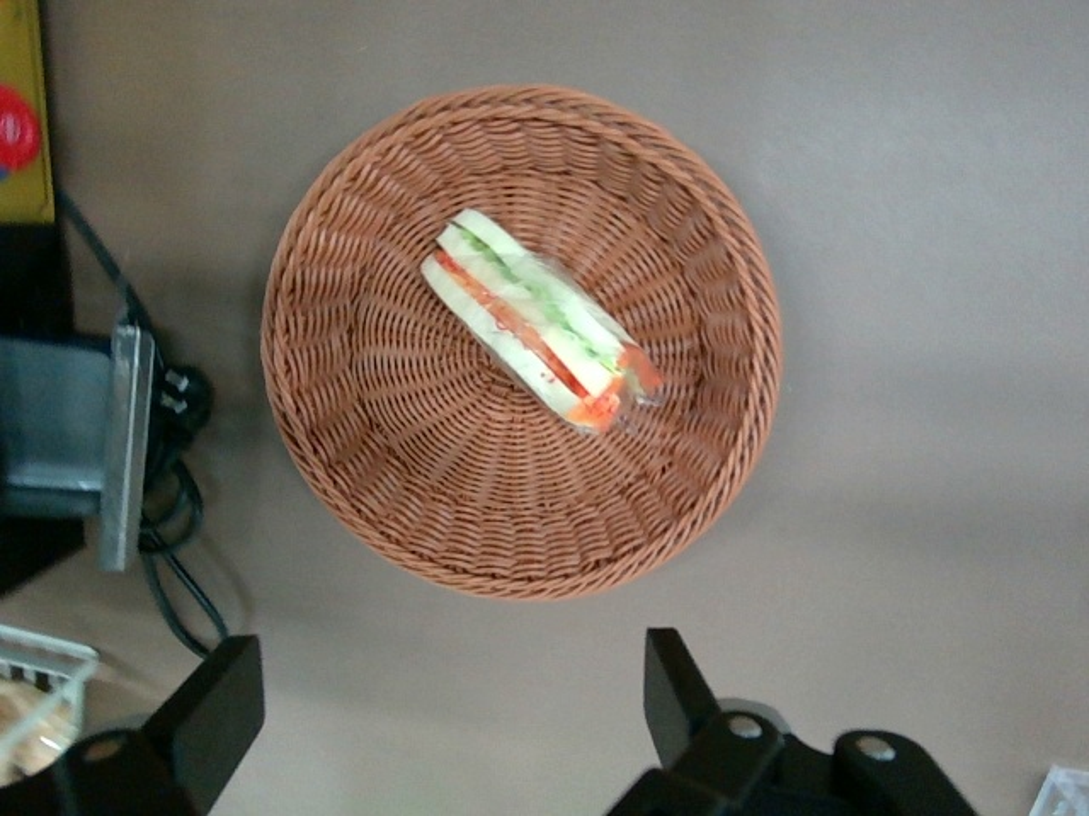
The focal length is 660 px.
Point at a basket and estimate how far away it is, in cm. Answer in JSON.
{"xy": [439, 463], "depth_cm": 43.6}
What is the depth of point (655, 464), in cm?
42.0
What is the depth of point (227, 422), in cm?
45.3
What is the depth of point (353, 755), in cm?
52.9
